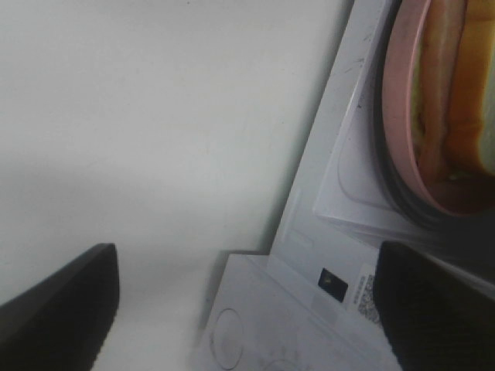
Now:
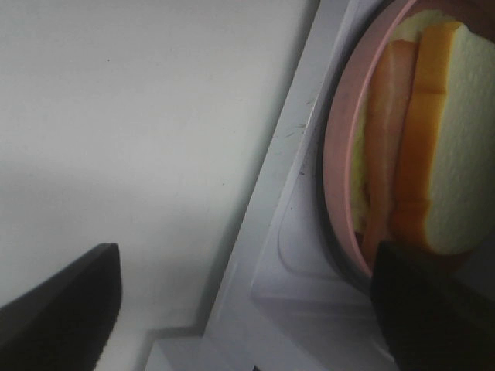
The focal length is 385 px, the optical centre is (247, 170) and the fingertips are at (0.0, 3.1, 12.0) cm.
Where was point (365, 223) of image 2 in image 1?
[419, 151]
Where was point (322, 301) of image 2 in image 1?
[378, 227]
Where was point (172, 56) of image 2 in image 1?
out of view
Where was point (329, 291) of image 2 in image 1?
[385, 219]
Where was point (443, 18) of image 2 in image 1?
out of view
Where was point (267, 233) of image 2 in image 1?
[329, 160]
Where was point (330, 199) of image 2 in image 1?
[390, 123]
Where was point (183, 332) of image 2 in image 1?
[251, 252]
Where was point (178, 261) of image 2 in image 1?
[244, 191]
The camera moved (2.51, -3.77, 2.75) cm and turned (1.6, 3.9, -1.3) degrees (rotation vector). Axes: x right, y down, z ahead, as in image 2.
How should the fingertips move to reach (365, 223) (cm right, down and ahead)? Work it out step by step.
Match in image 1: (419, 151)
Lens distortion: small
With the camera's turn undone = (419, 151) rotated by (-1.6, -3.9, 1.3) degrees = (389, 166)
Disparity in y = 166 - 223 = -57 px
Pixels from centre = 166 - 170 = -4 px
Depth = (focal length * move down - pixels from centre * move ahead) / disparity = (385 * (-3.77) - (-4) * 2.75) / (-57) = (-1451.45 - (-11)) / (-57) = -1440.45 / (-57) = 25.3 cm
Right of the camera = (x - centre x) * depth / focal length = (365 - 247) * 25.3 / 385 = 7.8 cm
Down from the camera = (y - centre y) * depth / focal length = (223 - 170) * 25.3 / 385 = 3.5 cm
From the fingertips = (right, down, depth) - fingertips = (7.8, 3.5, 25.3) - (0.0, 3.1, 12.0) = (7.8, 0.4, 13.3) cm
Between the fingers? no
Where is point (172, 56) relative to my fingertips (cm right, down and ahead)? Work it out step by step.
Match in image 1: out of view, so can't triangulate
Estimated depth ~ 23.5 cm
Right of the camera = (x - centre x) * depth / focal length = (172 - 247) * 23.5 / 385 = -4.6 cm
Down from the camera = (y - centre y) * depth / focal length = (56 - 170) * 23.5 / 385 = -7.0 cm
From the fingertips = (right, down, depth) - fingertips = (-4.6, -7.0, 23.5) - (0.0, 3.1, 12.0) = (-4.6, -10.1, 11.5) cm
Between the fingers? no
